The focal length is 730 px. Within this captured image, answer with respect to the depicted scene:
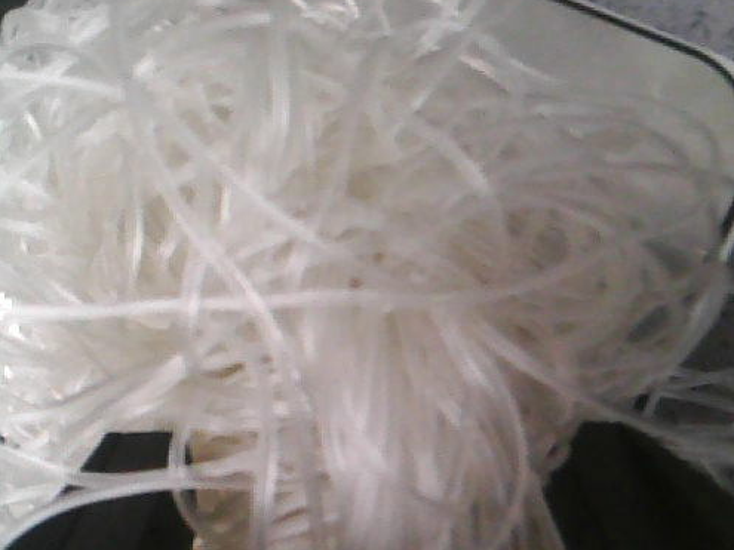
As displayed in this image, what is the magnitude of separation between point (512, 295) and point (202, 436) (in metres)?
0.047

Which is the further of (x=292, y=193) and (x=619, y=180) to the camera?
(x=619, y=180)

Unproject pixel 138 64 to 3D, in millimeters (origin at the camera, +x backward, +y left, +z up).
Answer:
(-109, 34, 31)

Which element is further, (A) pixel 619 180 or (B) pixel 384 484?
(A) pixel 619 180

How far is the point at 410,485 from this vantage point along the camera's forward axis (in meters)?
0.096

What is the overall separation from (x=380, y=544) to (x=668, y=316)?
7.2 centimetres

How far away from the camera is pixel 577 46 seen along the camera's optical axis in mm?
162

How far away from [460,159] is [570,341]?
0.101 ft

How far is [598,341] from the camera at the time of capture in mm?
111

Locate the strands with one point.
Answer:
(326, 288)

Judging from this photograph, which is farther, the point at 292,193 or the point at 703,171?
the point at 703,171

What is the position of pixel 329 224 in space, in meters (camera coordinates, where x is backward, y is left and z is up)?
(-0.098, 0.005, 0.007)

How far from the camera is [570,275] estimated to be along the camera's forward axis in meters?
0.104

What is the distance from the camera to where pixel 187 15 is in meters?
0.114

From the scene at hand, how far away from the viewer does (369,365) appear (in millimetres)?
93

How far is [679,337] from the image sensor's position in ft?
0.445

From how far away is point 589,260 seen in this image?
4.25 inches

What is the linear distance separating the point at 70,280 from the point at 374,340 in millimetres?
52
